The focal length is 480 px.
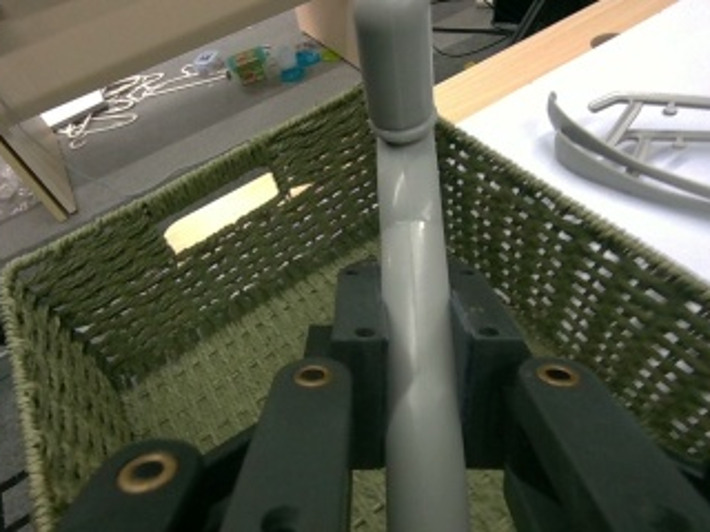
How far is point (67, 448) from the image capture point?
0.214 m

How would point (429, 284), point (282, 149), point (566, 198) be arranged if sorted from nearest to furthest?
point (429, 284), point (566, 198), point (282, 149)

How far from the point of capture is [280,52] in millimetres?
2022

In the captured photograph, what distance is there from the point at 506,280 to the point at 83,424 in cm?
24.9

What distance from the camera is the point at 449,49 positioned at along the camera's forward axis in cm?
177.9

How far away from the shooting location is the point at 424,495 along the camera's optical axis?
0.253ft

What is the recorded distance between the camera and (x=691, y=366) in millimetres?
207

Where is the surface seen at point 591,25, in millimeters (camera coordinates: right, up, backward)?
(290, 295, -578)

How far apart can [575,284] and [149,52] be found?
1.551 m

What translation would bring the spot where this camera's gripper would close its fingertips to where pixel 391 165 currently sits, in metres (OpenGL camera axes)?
(-0.003, 0.032, -0.004)

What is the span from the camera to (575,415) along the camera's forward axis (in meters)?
0.063

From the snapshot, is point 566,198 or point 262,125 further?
point 262,125

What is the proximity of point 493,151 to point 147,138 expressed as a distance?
6.094ft

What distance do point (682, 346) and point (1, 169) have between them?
2276 mm

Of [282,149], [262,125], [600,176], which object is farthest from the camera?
[262,125]

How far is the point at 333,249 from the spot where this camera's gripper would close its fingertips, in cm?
26.7

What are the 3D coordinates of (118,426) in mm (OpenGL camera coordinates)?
(-142, -97, -291)

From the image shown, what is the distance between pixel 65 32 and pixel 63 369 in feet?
4.577

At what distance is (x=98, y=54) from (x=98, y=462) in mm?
1473

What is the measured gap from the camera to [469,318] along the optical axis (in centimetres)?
8.4

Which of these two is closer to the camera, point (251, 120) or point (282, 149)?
point (282, 149)

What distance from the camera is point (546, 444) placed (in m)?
0.062

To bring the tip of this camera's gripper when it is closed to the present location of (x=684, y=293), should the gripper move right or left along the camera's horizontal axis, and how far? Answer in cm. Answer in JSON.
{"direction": "right", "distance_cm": 12.1}

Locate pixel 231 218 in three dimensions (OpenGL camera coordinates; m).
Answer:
(-0.111, 0.043, -0.437)

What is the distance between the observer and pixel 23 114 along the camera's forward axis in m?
1.375

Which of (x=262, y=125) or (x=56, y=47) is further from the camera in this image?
(x=262, y=125)

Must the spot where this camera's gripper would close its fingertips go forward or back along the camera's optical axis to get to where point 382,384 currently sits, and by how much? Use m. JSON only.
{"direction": "back", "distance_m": 0.032}
